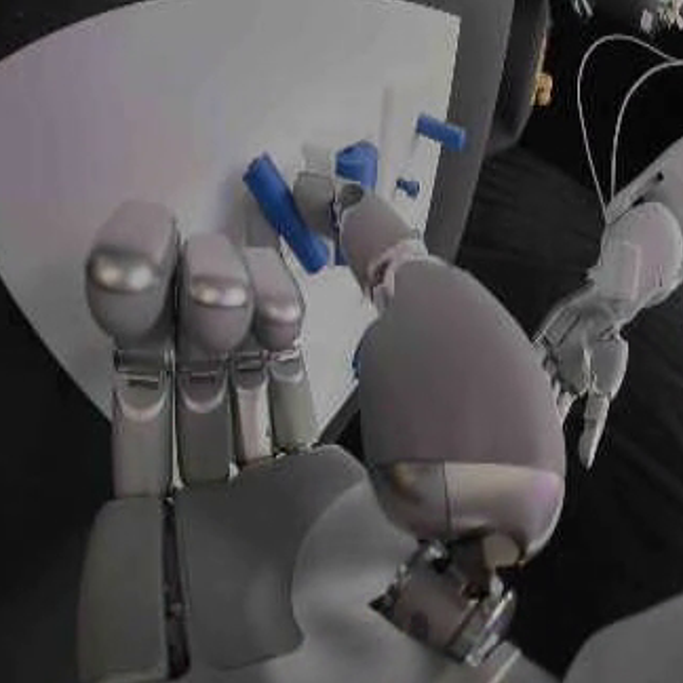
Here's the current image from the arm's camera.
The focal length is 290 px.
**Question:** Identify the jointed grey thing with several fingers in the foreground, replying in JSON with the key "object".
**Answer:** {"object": "robot hand"}

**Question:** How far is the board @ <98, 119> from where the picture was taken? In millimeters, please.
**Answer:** It's 56mm away.

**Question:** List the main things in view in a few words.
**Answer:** two robot hands, blue pieces, white board, white cables, black fabric-like surface

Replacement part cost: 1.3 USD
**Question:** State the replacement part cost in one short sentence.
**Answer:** The replacement part costs 1.3 USD.

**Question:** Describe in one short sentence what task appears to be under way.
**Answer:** A robot hand seems to be picking up or handling small parts on a flat surface.

